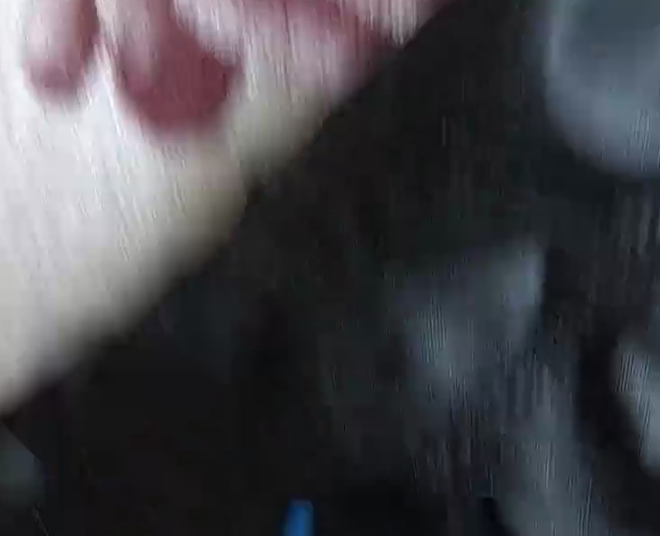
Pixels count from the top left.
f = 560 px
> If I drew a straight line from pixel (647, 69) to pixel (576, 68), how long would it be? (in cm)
roughly 2.0cm
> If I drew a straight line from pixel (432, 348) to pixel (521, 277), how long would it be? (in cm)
roughly 3.2cm
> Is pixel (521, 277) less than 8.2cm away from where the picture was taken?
no
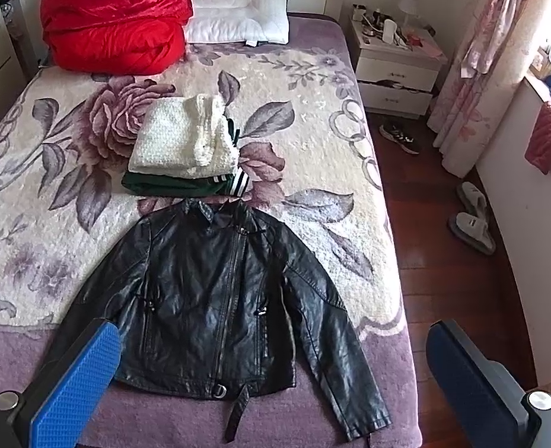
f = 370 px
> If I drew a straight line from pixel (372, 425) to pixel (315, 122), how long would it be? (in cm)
roughly 79.5cm
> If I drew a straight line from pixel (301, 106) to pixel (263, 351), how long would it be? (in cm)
roughly 73.0cm
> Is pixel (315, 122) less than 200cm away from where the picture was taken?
yes
